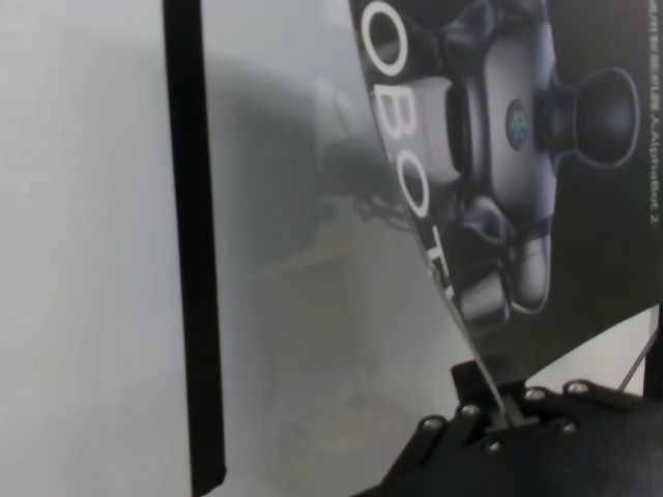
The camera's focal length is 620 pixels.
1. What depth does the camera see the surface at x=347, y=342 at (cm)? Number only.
28
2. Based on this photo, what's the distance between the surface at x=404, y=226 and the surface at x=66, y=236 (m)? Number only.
0.18
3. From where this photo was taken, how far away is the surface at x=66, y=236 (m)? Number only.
0.17
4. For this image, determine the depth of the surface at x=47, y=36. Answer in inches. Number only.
6
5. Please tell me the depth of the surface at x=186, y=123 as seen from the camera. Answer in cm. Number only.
19
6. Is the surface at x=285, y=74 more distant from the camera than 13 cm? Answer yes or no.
yes
